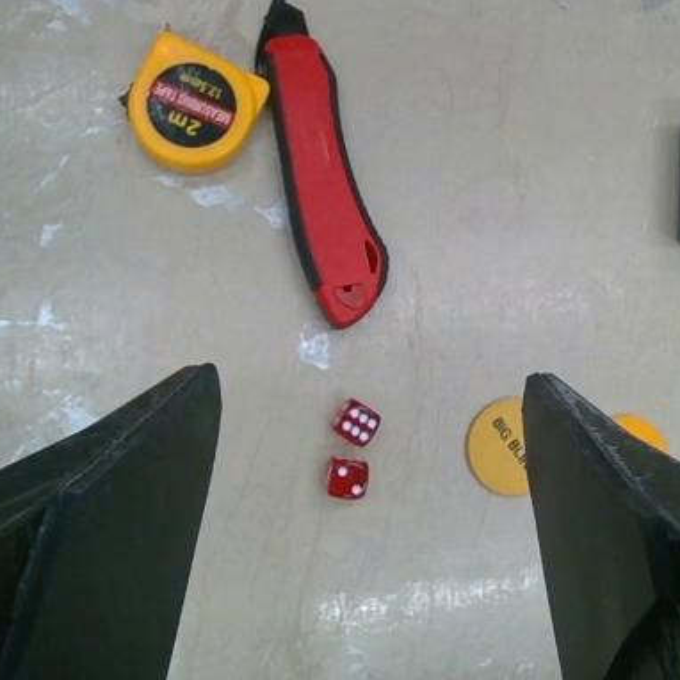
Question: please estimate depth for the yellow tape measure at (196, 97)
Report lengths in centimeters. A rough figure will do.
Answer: 35cm.

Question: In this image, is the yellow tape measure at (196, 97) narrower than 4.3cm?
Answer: No.

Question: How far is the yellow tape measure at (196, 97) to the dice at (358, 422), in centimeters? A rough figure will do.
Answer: 17cm.

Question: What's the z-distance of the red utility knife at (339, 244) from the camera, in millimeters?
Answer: 360mm.

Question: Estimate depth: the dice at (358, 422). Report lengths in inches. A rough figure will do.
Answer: 14in.

